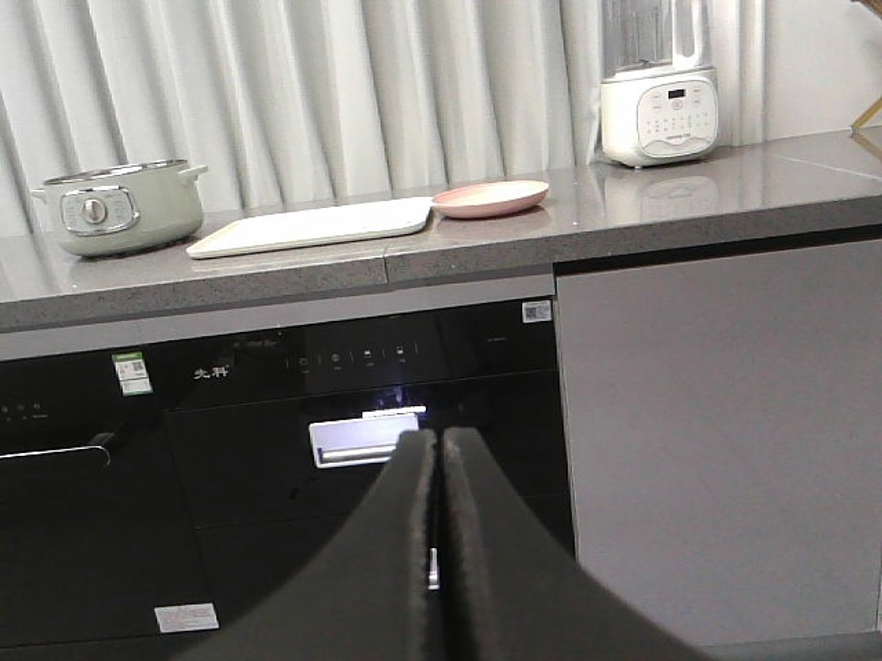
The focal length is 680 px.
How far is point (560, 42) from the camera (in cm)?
142.7
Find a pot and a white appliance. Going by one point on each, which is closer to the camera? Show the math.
Pot: pixel (139, 205), depth ~ 113.7 cm
White appliance: pixel (659, 106), depth ~ 125.5 cm
Depths: 113.7 < 125.5
Answer: pot
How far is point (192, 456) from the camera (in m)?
1.05
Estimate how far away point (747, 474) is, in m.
1.02
